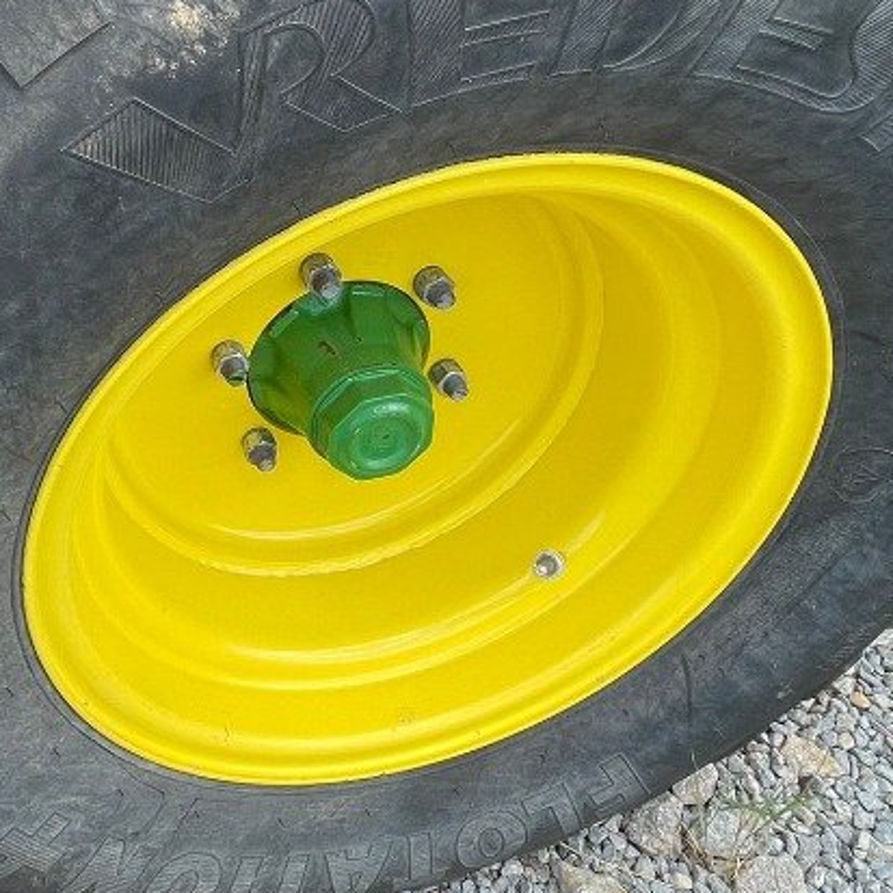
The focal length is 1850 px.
* **Distance (the point at (459, 472), the green hub cover at pixel (349, 377)):** 22.4 centimeters.
* **spatial distance the point at (515, 20) to the point at (401, 798):** 54.6 centimeters.
* **depth excess of the point at (459, 472) over the point at (515, 20):** 43.0 centimeters.
* **distance from camera to the green hub cover:** 107.8 centimeters.
